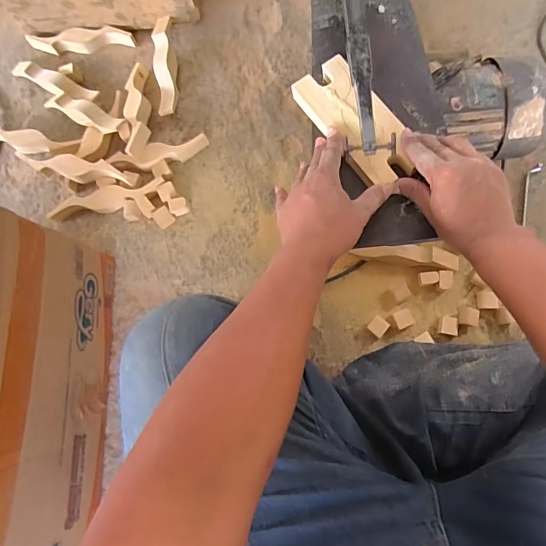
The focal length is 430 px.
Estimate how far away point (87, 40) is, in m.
0.732
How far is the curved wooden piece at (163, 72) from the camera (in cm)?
72.1
